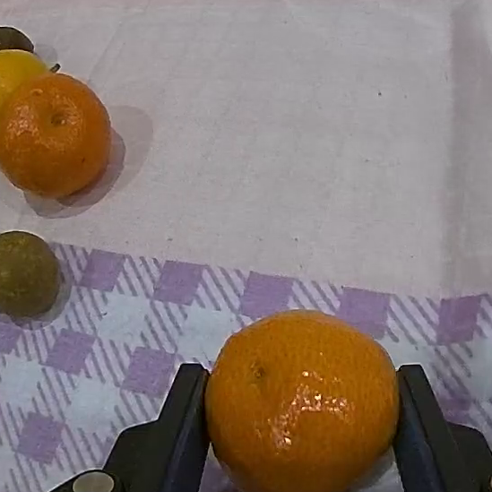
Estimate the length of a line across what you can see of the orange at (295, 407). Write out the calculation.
Physical size ≈ 3.7 cm
Opposite edges: (204, 407), (398, 407)
Apparent size = 398 - 204 = 194 px
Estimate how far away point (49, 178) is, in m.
0.152
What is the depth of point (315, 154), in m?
0.161
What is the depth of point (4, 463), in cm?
12.6
